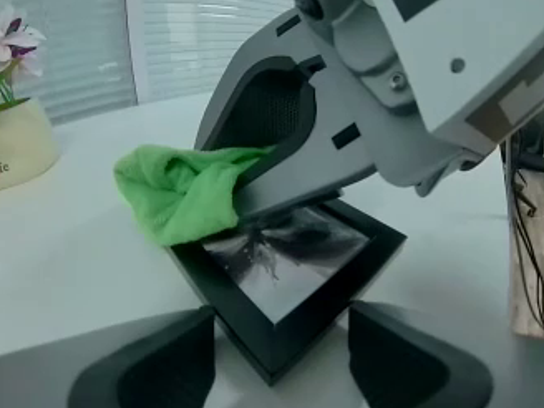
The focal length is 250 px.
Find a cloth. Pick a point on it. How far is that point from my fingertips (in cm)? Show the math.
Where the fingertips would meet: pixel (295, 296), depth ≈ 11.0 cm
Cloth: pixel (181, 188), depth ≈ 13.1 cm
Ahead = object depth − fingertip depth = 13.1 − 11.0 = 2.1 cm
Right of the fingertips ≈ -6.1 cm
Down from the fingertips ≈ -5.0 cm
Distance = √(ahead² + right² + down²) = √(2.1² + (-6.1)² + (-5.0)²) = 8.2 cm
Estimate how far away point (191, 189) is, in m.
0.128
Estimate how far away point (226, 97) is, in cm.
14.1
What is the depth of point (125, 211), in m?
0.168
